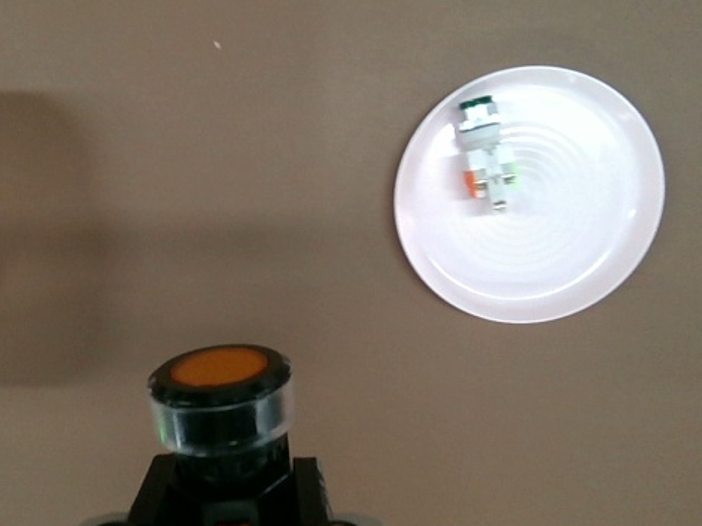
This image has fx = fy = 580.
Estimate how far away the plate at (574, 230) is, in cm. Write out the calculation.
Physical size ≈ 18.8 cm
Edges: (395, 194), (663, 194)
Apparent size = 663 - 395 = 268 px
Depth = focal length × physical size / apparent size = 580 × 18.8 / 268 = 40.7 cm
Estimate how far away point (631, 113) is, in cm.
39.5
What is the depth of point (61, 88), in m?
0.466
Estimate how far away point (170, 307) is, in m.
0.486
